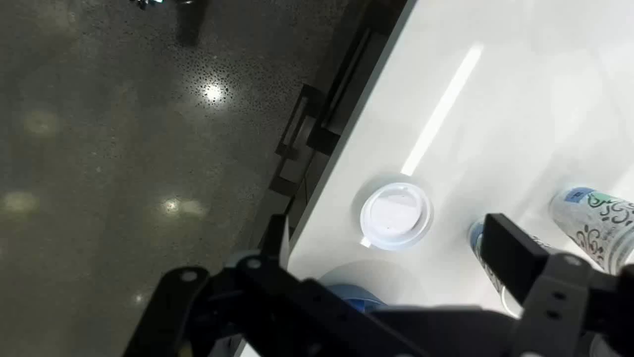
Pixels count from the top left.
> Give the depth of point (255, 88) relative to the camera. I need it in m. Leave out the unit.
1.27
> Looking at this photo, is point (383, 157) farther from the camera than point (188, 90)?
No
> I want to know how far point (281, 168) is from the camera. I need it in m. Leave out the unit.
0.83
